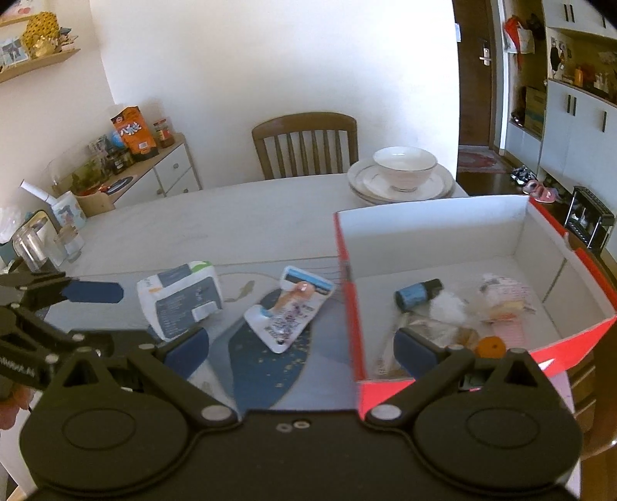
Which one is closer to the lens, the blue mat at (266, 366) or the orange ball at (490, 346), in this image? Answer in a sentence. Between the orange ball at (490, 346) and the blue mat at (266, 366), the nearer to the camera turns out to be the orange ball.
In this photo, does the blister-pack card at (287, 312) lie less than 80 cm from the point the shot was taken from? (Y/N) Y
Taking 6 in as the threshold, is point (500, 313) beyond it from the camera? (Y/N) Y
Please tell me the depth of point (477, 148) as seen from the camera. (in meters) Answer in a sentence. Measured from the camera, point (477, 148) is 2.485 m away.
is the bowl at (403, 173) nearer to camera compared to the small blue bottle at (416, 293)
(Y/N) N
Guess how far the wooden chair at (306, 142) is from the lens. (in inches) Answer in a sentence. In this image, the depth of the wooden chair at (306, 142) is roughly 46.9 in.
